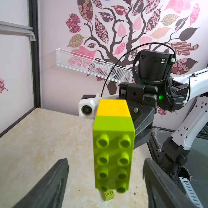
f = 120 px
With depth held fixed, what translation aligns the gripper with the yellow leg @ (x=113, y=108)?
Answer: Shift 1.0 centimetres to the right and 2.7 centimetres up.
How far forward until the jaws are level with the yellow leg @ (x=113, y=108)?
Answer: Roughly 3.9 centimetres ahead of the tips.
